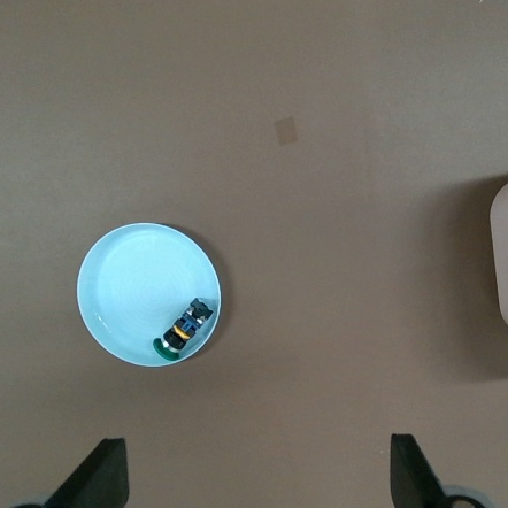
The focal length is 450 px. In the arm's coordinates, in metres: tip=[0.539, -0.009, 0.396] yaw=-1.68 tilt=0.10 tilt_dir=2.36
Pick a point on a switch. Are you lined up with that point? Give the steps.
Switch: pixel (181, 328)
Where the gripper would land: (301, 271)
Error right in the picture: about -0.146 m
Error up in the picture: about -0.063 m
Picture right, in the arm's axes = (cos(yaw), sin(yaw)) = (cos(-1.68), sin(-1.68)) = (-0.109, -0.994)
Picture up, in the arm's axes = (-sin(yaw), cos(yaw)) = (0.994, -0.109)
Move = error right * picture right + error up * picture up = -0.146 * (-0.109, -0.994) + (-0.063) * (0.994, -0.109) = (-0.047, 0.152) m
Goal = tip + move = (0.539, -0.009) + (-0.047, 0.152) = (0.492, 0.143) m
Distance to move = sqrt((-0.047)^2 + 0.152^2) = 0.159 m
Lined up (within 0.02 m)? 0.159 >= 0.02, so no
